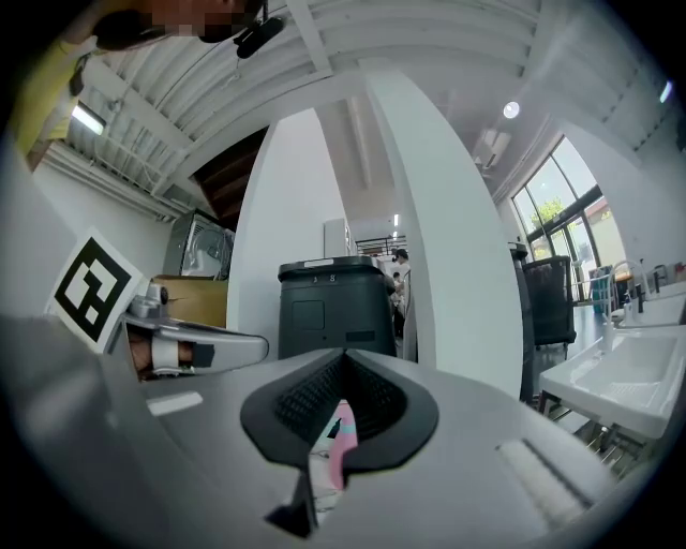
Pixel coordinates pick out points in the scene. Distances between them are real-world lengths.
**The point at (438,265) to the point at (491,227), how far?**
165mm.

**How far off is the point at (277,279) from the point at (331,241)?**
1024mm.

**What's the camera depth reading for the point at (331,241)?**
1884mm.

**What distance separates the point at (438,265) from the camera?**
305mm.

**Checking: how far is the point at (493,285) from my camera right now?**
265mm.

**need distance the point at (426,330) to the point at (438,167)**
419mm.

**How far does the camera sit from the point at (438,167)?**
346mm.

